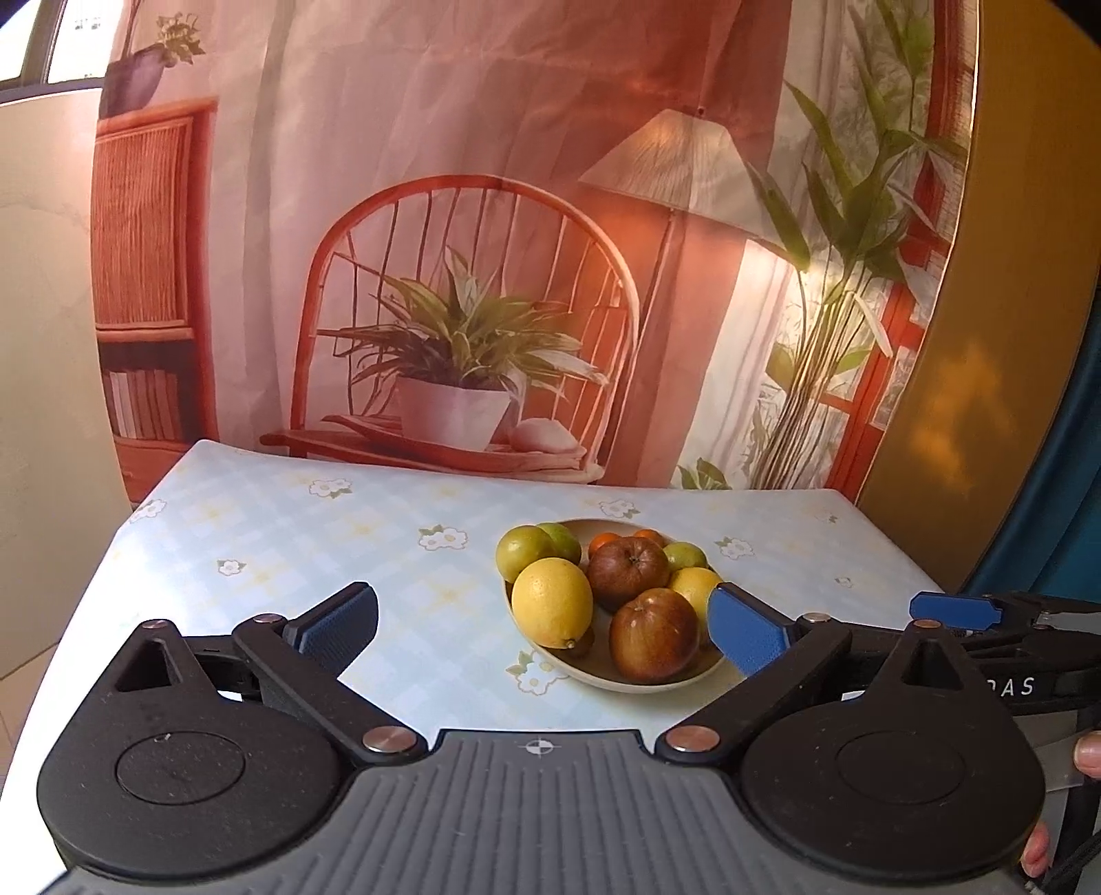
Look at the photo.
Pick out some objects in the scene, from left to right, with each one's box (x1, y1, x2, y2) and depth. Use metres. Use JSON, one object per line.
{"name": "printed fabric backdrop", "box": [92, 0, 976, 502], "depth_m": 0.561}
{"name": "green lime", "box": [495, 525, 558, 584], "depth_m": 0.368}
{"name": "round bowl", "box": [504, 519, 723, 694], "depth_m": 0.346}
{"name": "yellow lemon", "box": [511, 558, 593, 649], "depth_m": 0.322}
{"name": "green lime", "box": [537, 522, 582, 565], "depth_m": 0.410}
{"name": "brown round fruit", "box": [587, 537, 670, 613], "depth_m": 0.372}
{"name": "brown round fruit", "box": [609, 588, 700, 684], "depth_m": 0.317}
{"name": "green lime", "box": [664, 542, 708, 572], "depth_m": 0.420}
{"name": "yellow lemon", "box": [668, 567, 722, 641], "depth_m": 0.372}

